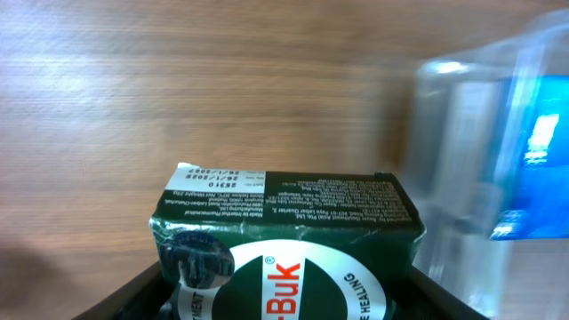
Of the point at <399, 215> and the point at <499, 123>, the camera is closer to the point at <399, 215>.
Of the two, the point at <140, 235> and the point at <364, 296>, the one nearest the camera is the point at <364, 296>.
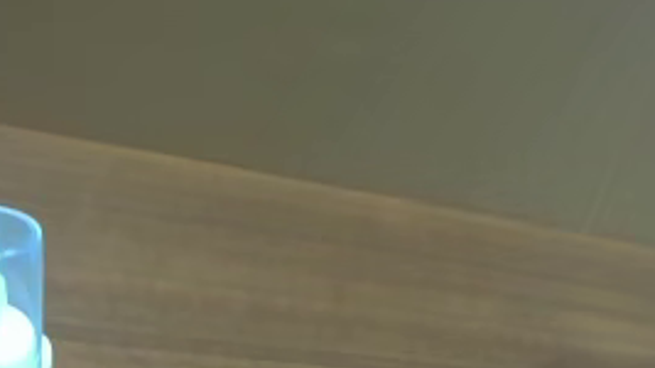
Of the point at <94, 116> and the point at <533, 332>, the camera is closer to the point at <533, 332>.
